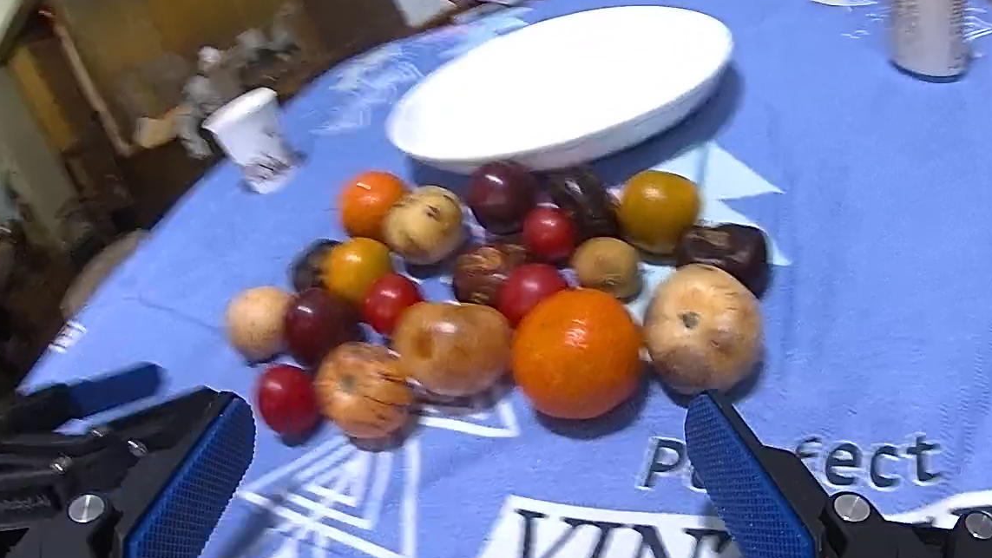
- Distance (the orange at (x=576, y=351), the tan fruit at (x=701, y=328)): 0.041 metres
- the orange at (x=576, y=351) measured width: 0.042 metres
- the orange at (x=576, y=351) distance from viewpoint: 0.162 metres
